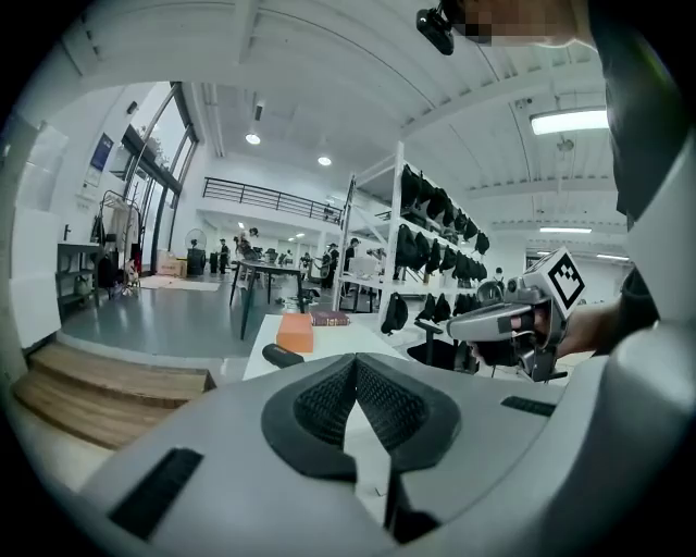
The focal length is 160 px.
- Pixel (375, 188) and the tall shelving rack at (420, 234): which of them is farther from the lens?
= pixel (375, 188)
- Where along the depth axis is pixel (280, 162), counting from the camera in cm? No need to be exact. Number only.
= 562
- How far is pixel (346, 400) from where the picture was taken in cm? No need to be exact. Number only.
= 9
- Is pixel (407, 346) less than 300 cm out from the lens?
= yes
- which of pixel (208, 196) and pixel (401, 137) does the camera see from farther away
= pixel (208, 196)
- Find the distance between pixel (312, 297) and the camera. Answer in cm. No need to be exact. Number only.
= 323
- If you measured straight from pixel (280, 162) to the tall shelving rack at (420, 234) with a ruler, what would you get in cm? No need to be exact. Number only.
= 709
